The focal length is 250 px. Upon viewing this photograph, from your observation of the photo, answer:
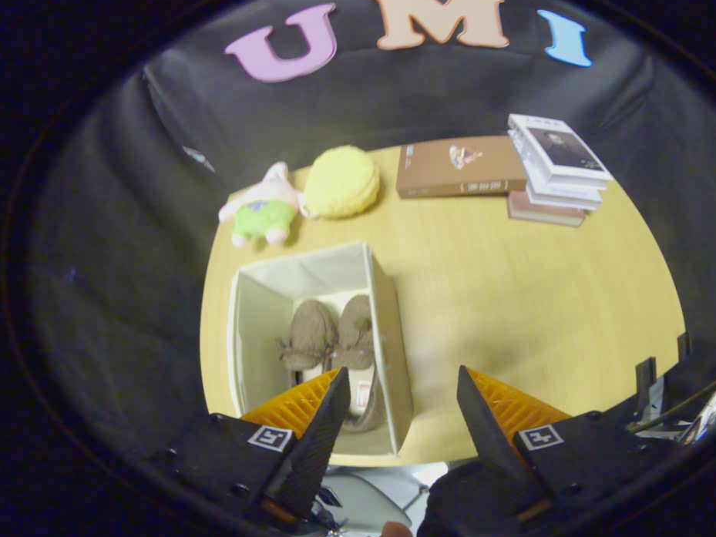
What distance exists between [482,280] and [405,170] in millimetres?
303

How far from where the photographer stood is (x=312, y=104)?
0.588m

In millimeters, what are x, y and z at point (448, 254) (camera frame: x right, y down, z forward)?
(157, -29, 420)

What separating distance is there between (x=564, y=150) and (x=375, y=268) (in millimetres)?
489

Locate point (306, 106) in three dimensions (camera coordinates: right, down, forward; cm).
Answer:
(-18.7, -54.5, 59.5)

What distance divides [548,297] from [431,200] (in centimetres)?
31.4

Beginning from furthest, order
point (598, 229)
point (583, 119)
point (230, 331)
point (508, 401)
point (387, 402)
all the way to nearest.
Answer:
point (583, 119)
point (598, 229)
point (230, 331)
point (387, 402)
point (508, 401)

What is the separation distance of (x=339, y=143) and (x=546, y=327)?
82.1 cm

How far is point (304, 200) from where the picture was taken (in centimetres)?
53.5

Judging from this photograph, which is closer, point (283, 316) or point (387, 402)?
point (387, 402)

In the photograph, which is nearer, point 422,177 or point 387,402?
point 387,402

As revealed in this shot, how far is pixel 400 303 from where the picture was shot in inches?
15.96

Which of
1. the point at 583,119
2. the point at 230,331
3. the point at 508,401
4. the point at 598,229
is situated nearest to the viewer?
the point at 508,401

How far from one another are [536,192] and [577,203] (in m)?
0.101

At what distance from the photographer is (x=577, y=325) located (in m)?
0.294

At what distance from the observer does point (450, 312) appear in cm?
37.5

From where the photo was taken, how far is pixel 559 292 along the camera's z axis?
12.98 inches

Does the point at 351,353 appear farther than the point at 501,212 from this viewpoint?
No

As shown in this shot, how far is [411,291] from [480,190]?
0.264 metres

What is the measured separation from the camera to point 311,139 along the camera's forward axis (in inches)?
28.52

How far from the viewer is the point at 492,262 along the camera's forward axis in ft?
1.285

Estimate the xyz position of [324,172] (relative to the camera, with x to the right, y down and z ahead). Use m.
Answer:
(-0.076, -0.223, 0.480)

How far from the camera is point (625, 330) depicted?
250mm
